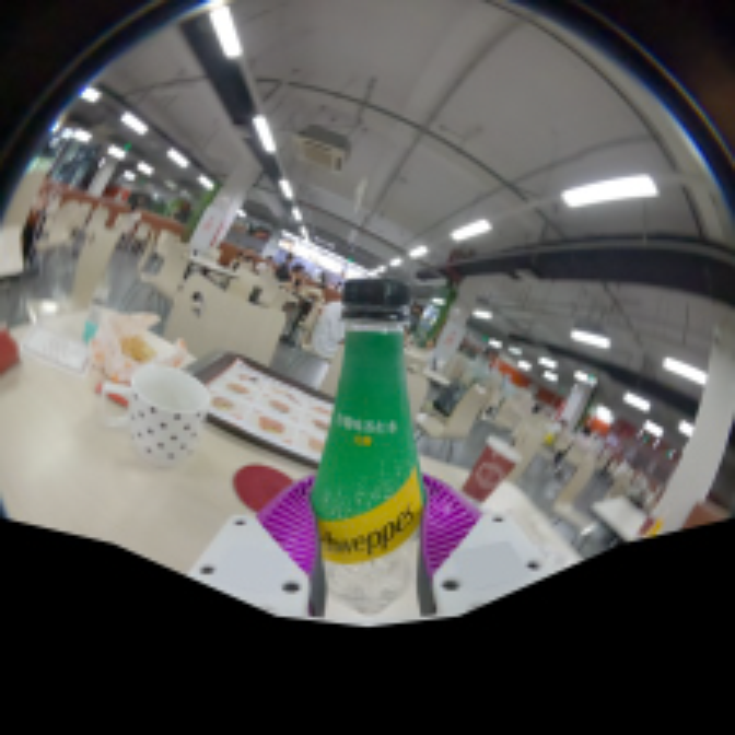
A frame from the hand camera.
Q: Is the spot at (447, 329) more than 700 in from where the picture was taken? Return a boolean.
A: False
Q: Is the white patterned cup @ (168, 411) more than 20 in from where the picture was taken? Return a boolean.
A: False
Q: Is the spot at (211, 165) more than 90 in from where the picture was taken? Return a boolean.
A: True
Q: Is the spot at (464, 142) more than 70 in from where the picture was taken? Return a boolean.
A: True
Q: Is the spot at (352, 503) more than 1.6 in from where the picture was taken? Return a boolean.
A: True
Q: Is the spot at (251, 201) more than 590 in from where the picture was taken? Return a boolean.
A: False
